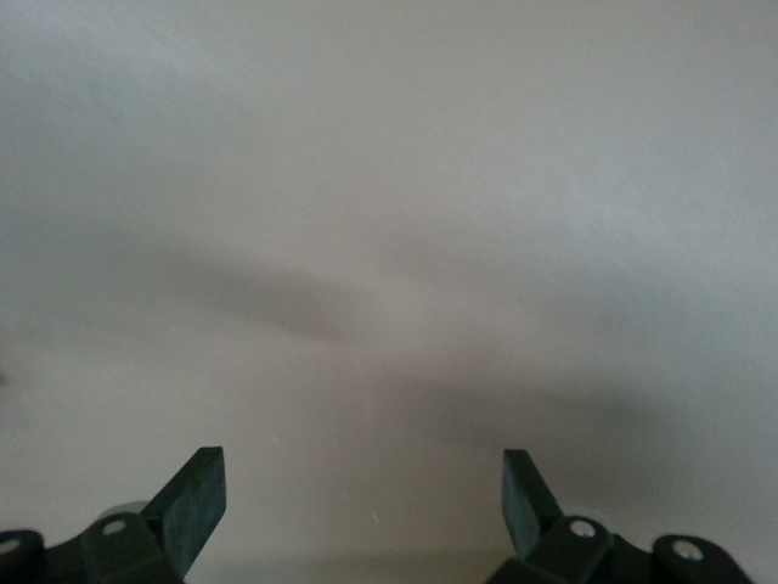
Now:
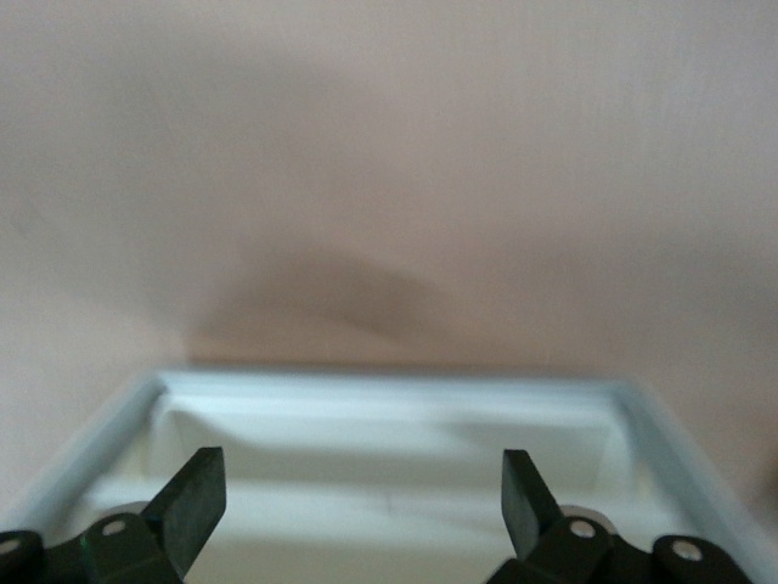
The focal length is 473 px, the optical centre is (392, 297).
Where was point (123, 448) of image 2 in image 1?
out of view
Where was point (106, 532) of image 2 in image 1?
on the gripper
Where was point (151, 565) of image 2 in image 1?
on the gripper
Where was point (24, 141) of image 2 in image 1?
out of view
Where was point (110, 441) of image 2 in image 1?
out of view
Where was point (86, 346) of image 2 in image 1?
out of view
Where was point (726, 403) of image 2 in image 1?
out of view
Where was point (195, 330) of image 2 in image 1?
out of view
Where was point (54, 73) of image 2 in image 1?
out of view
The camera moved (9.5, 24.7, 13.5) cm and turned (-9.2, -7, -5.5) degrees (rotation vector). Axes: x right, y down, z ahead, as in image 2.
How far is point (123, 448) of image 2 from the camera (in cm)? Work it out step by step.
In image 1: out of view, so can't triangulate
Estimated depth ≈ 23.8 cm
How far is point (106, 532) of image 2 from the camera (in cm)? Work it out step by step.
In image 1: it moves with the camera, so can't triangulate
Estimated depth ≈ 10.3 cm
